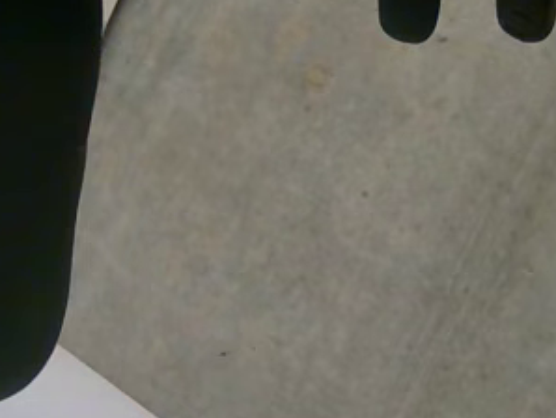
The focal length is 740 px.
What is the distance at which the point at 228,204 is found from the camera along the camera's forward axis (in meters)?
0.833

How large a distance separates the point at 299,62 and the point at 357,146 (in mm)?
127

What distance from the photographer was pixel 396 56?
0.759 meters

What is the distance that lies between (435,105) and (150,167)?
359mm

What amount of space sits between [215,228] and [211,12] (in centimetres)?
26.2

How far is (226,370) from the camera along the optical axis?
2.568 feet

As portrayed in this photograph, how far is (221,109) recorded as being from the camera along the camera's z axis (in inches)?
34.21

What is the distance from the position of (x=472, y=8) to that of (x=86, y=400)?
558 mm

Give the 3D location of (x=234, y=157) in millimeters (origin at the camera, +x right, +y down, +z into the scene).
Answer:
(-46, -55, 843)

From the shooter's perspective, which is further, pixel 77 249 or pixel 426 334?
pixel 77 249

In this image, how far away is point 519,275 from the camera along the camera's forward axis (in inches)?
25.09

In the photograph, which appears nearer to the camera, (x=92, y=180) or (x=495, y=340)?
(x=495, y=340)

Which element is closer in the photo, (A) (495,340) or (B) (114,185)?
(A) (495,340)

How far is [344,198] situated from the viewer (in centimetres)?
75.4

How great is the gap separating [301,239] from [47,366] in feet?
1.031

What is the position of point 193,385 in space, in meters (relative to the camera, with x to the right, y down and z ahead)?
(-0.091, 0.192, 0.803)

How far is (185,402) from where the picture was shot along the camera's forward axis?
0.802 meters

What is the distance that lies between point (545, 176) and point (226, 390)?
0.392 metres

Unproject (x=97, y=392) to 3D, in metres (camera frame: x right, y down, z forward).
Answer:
(-0.194, 0.200, 0.814)

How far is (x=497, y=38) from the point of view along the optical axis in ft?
2.306

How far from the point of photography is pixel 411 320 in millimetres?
684
